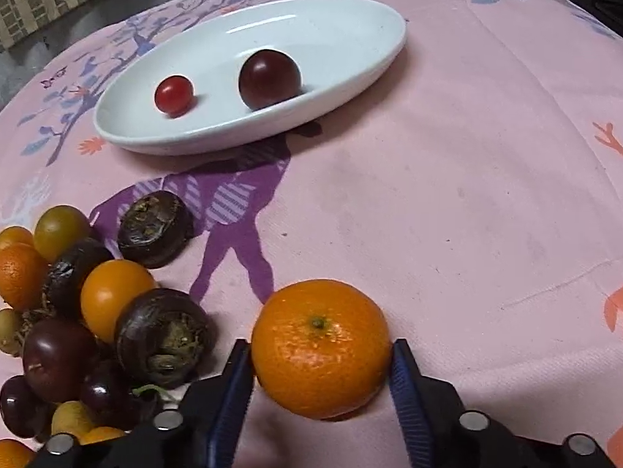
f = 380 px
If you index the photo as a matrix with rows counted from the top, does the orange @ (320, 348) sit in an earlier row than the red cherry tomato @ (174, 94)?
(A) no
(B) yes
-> (A)
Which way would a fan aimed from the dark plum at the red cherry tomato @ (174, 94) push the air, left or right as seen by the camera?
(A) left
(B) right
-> (A)
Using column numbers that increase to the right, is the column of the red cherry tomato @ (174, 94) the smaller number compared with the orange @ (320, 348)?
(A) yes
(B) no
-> (A)
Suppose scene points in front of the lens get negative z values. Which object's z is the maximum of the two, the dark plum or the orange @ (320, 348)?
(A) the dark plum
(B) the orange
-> (B)
